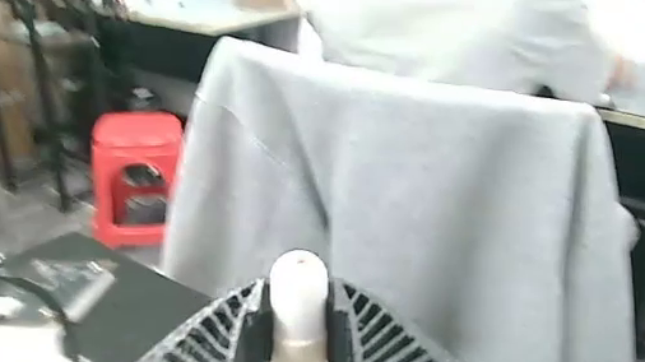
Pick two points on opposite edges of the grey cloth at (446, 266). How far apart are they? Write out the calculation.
Real size ≈ 52.4 cm
Edge pixels: (170, 216), (631, 300)
Size in pixels = √((631 - 170)² + (300 - 216)²) = 469 px
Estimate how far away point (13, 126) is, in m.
2.01
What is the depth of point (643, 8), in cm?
135.9
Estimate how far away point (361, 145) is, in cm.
58.9
